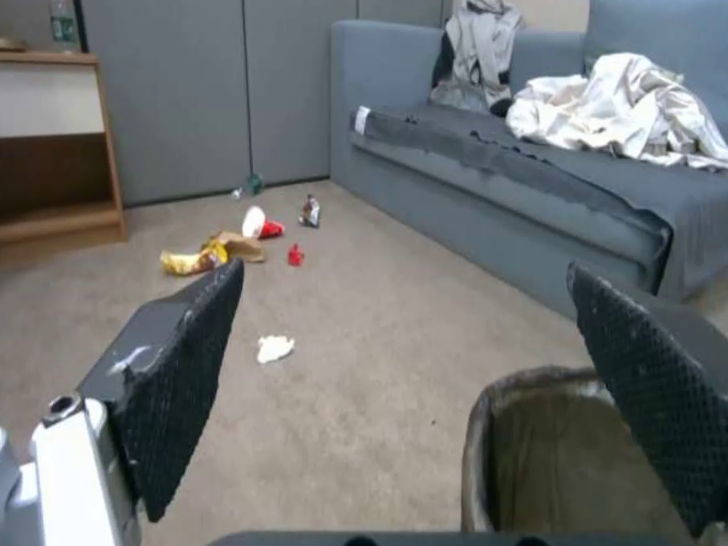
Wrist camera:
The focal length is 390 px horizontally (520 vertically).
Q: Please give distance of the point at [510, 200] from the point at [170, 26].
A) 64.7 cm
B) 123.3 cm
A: B) 123.3 cm
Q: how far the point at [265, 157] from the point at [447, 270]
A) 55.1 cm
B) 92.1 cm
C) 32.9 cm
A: B) 92.1 cm
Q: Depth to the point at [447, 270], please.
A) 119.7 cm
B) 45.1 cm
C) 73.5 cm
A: A) 119.7 cm
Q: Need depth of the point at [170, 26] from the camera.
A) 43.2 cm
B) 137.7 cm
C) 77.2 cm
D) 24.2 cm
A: B) 137.7 cm
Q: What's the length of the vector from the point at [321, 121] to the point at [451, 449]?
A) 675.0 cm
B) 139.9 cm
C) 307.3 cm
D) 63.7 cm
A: B) 139.9 cm
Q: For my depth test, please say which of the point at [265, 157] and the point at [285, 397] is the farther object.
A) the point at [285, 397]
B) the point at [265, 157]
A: B) the point at [265, 157]
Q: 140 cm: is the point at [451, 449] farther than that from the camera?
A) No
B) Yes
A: A) No
